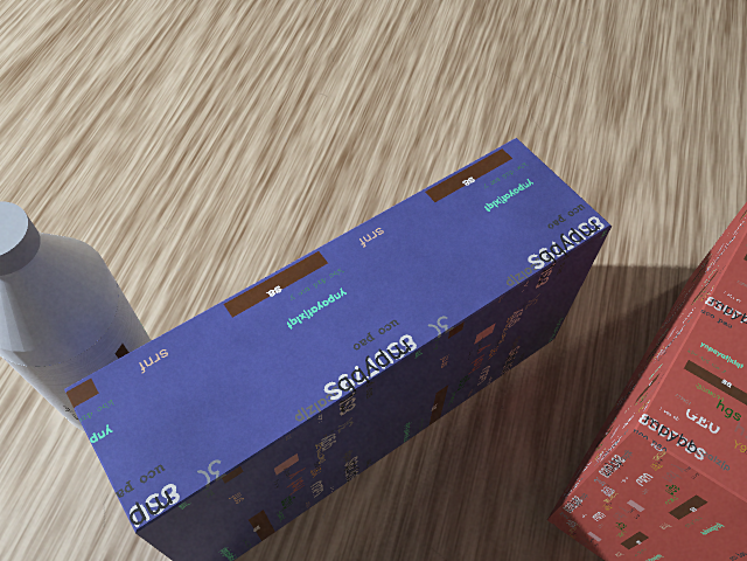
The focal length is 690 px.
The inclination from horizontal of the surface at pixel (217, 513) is 90 degrees.
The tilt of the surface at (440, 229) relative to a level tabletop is 0 degrees.
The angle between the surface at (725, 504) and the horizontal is 90 degrees.
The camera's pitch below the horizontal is 58 degrees.
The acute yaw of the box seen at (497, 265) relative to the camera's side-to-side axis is 35 degrees.
